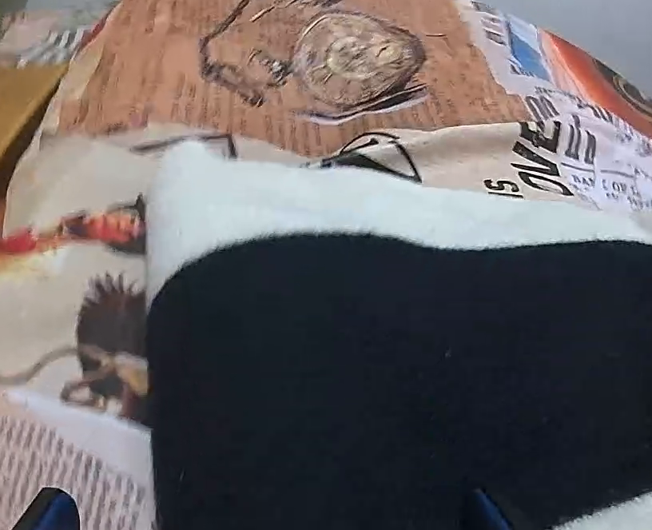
Question: How far would I have to move to get from point (86, 207) to point (244, 88) in a straight line?
a. 20.2 cm
b. 32.9 cm
Answer: a

Question: Tell me if point (472, 41) is nearer to the camera than 26 cm.
a. Yes
b. No
Answer: b

Question: Range to point (244, 88)?
a. 88.8 cm
b. 40.9 cm
Answer: b

Question: Say how far point (114, 408) is from point (472, 41).
a. 33.4 cm
b. 145.2 cm
c. 54.5 cm
d. 89.0 cm
Answer: c

